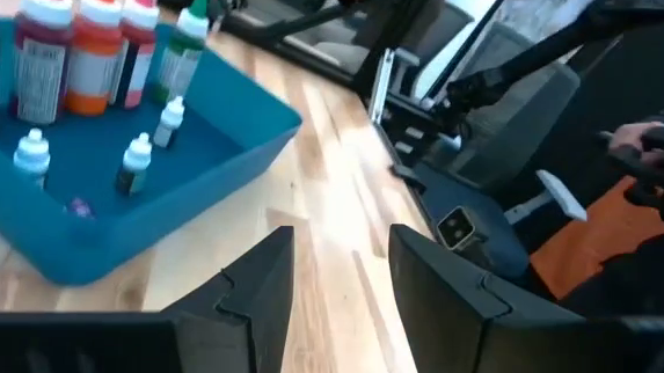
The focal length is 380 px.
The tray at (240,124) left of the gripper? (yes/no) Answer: Yes.
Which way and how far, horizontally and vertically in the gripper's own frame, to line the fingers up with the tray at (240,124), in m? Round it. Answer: Shift 0.09 m left and 0.03 m down.
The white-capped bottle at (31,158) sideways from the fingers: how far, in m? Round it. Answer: It's 0.18 m left.
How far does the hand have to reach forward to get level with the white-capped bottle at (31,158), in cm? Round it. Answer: Something like 11 cm.
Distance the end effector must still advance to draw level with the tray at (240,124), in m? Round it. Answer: That'd be 0.31 m.
